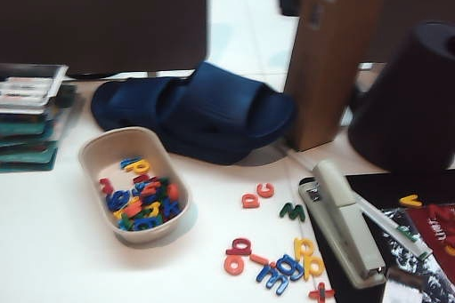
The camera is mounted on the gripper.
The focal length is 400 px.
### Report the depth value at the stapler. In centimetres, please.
46.8 cm

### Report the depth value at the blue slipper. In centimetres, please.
54.2 cm

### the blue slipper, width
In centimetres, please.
13.7 cm

